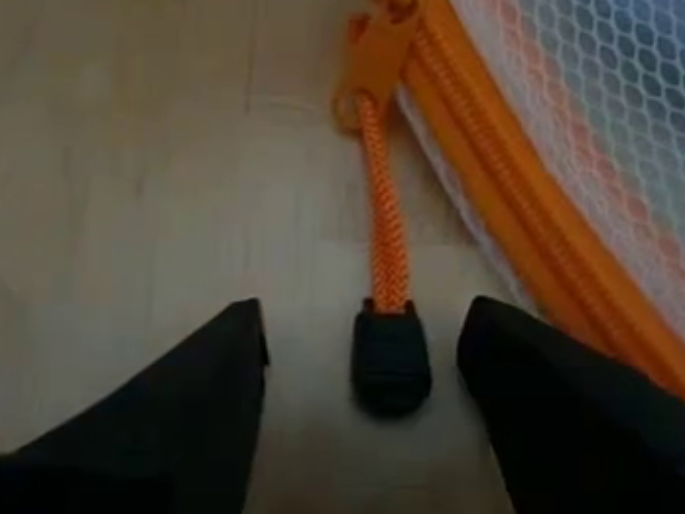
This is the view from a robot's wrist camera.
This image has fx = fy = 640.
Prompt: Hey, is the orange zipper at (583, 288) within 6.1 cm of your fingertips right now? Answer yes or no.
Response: Yes.

